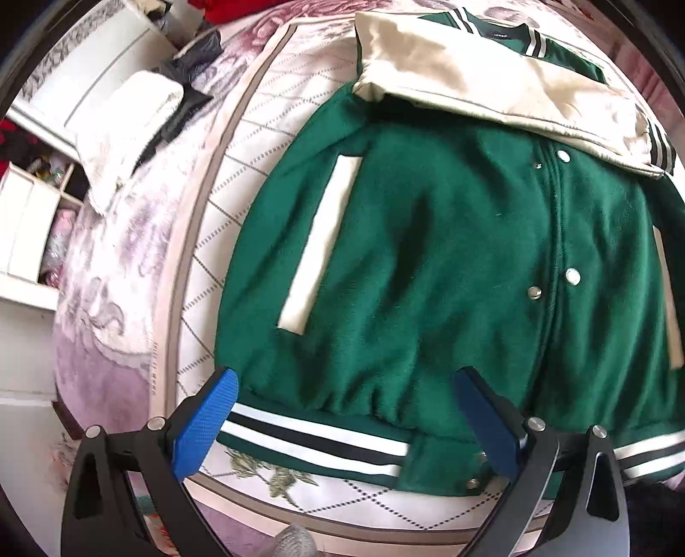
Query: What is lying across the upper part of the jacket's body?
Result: A folded cream sleeve.
Query: The spot at (343, 496) and the white quilt near (223, 180): distance? Tell me briefly.
Result: I get 32.5cm.
Query: Please report the distance between the lens and the cream sleeve near (492, 90). Tell me briefly.
Result: Roughly 17.5cm.
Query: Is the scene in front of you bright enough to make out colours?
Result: Yes, it's brightly lit.
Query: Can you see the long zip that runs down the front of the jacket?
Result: It has snap buttons, not a zip.
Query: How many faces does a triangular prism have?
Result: A triangular prism has five faces.
Query: Figure out whether the striped hem near (317, 437) or the white quilt near (223, 180) is nearer the camera. Tell me briefly.
Result: The striped hem is the nearer one.
Query: Compute the depth of the spot at (254, 115) in camera coordinates. Tell me briefly.
Result: I'd say 27.3cm.
